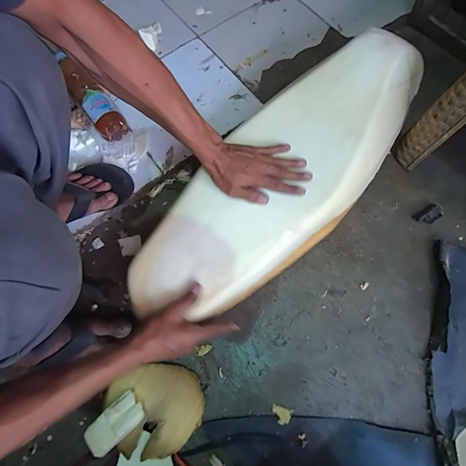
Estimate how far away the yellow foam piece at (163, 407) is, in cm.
47.4
